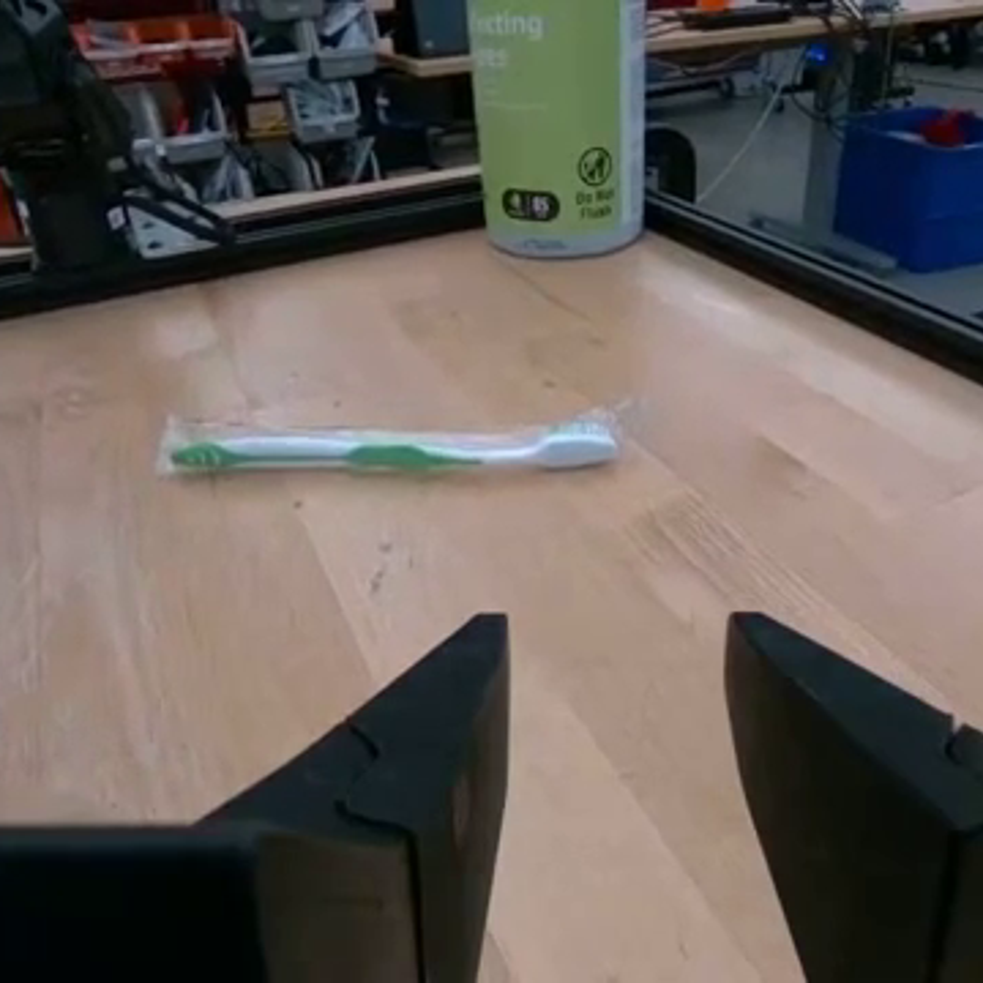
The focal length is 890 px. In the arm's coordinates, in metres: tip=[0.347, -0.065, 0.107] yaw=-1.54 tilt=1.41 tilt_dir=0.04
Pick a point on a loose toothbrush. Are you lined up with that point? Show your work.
Loose toothbrush: at (391, 446)
Spot straight below the gripper: below the picture
Offset right in the picture ≈ -0.077 m
Offset up in the picture ≈ 0.241 m
Picture right, in the arm's axes = (cos(yaw), sin(yaw)) = (cos(-1.54), sin(-1.54)) = (0.031, -1.000)
Picture up, in the arm's axes = (-sin(yaw), cos(yaw)) = (1.000, 0.031)
Move = offset right × picture right + offset up × picture up = -0.077 × (0.031, -1.000) + 0.241 × (1.000, 0.031) = (0.239, 0.084) m
Target = tip + move = (0.347, -0.065) + (0.239, 0.084) = (0.586, 0.019) m
Length of the move = √(0.239² + 0.084²) = 0.253 m
Lined up (within 0.02 m)? 0.253 ≥ 0.02, so no
